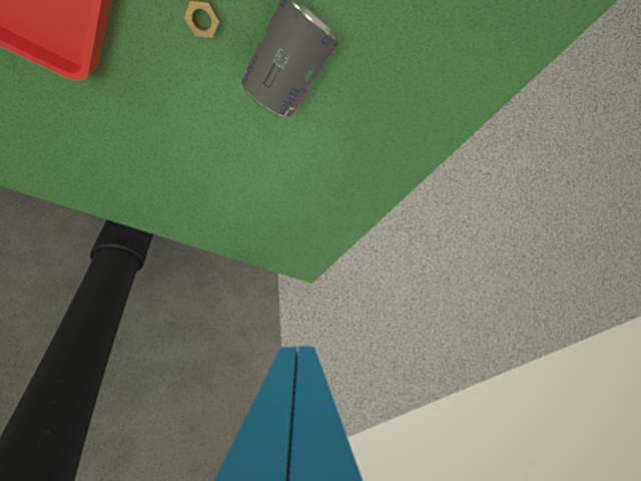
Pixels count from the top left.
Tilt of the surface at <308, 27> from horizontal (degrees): 10
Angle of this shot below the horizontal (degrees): 42
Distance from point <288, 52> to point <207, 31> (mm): 104
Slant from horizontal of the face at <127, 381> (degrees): 90
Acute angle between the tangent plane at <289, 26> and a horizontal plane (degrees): 37
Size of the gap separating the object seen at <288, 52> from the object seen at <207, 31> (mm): 47
